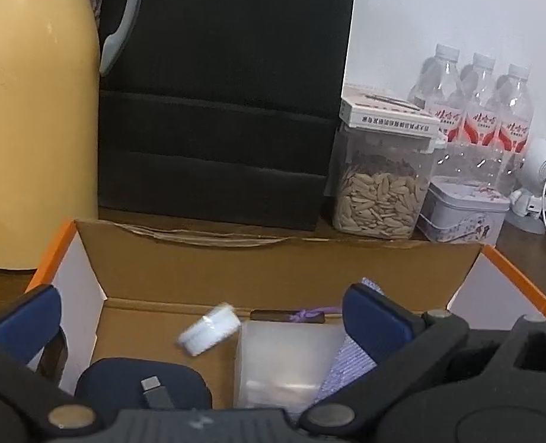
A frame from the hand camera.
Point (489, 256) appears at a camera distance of 13.3 inches.
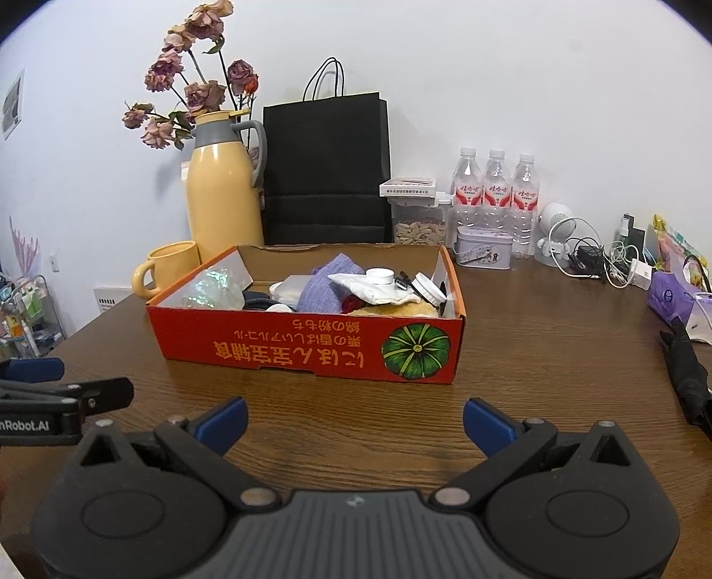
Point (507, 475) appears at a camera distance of 2.4 inches.
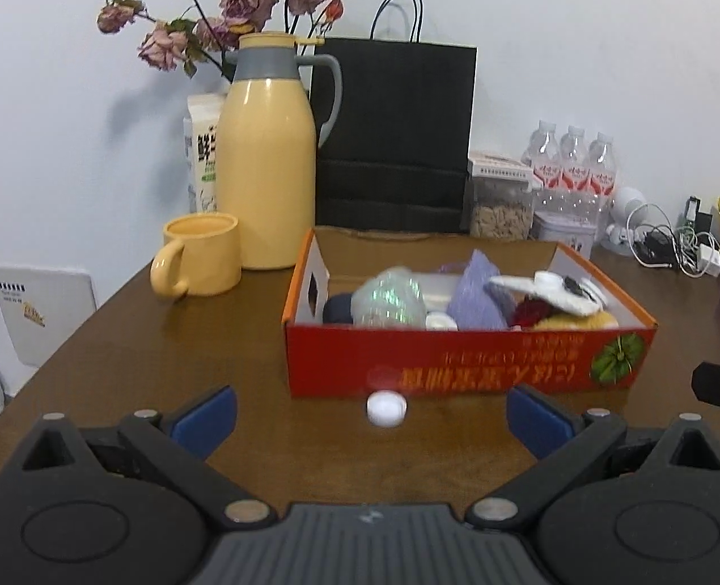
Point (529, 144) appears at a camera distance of 28.0 inches.
